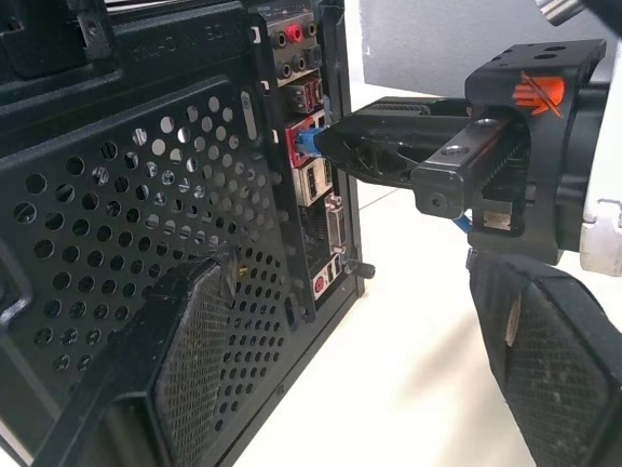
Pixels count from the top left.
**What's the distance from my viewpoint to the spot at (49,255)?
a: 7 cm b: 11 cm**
b

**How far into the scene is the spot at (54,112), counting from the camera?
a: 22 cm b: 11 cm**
b

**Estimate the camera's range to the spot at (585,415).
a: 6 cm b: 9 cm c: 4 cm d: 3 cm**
a

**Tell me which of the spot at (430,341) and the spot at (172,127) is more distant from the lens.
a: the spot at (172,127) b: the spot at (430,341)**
b

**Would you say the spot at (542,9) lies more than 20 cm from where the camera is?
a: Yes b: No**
b

